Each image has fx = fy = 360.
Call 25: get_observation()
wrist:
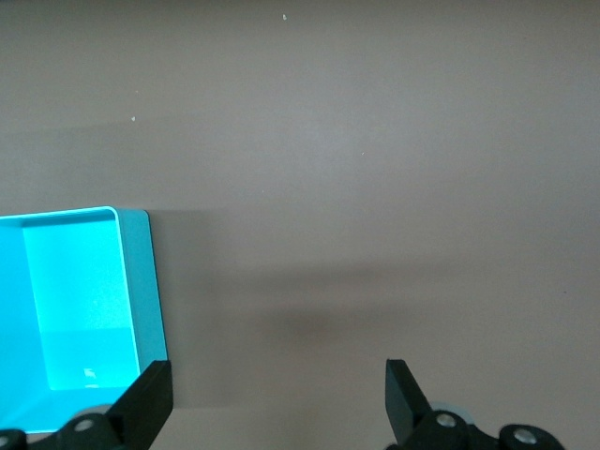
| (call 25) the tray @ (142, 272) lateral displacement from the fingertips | left: 23.3cm |
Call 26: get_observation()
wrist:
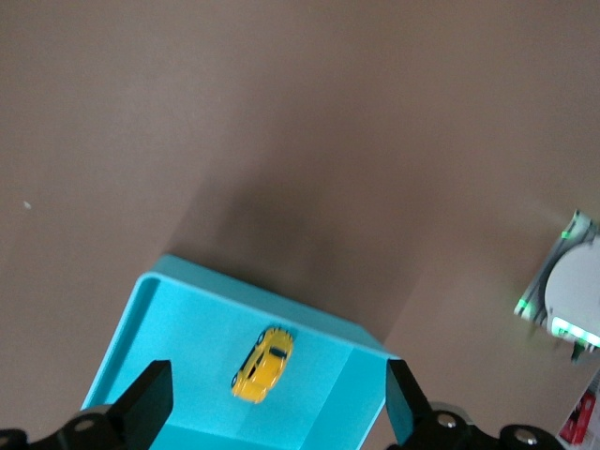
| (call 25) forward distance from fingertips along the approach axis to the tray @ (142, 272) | 37.9cm |
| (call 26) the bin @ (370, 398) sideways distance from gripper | right: 9.6cm |
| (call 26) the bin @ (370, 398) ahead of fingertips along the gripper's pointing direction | 28.2cm |
